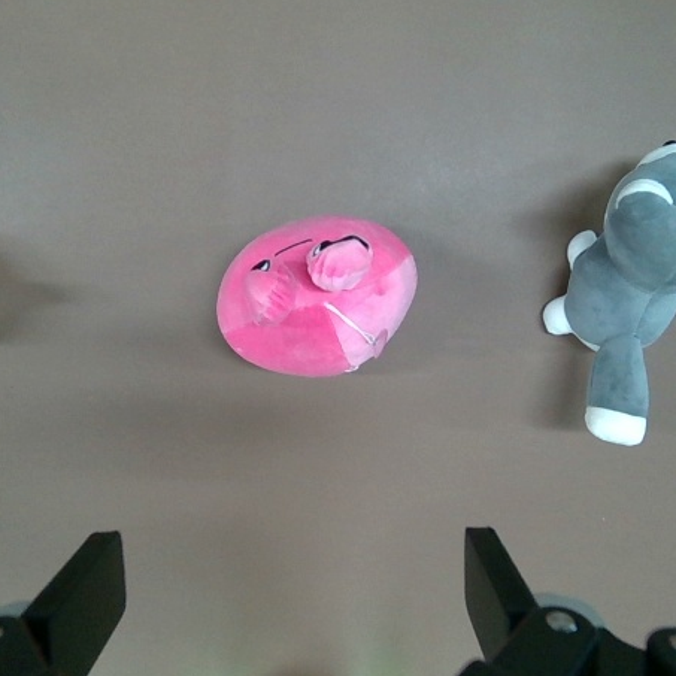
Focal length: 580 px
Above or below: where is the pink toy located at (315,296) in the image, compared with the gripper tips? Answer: above
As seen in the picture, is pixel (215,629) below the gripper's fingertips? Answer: yes
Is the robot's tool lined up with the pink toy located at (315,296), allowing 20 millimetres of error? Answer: no
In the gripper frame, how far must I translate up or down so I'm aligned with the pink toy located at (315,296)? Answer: 5.1 centimetres up
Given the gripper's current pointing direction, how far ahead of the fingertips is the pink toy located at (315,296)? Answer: ~31.3 centimetres
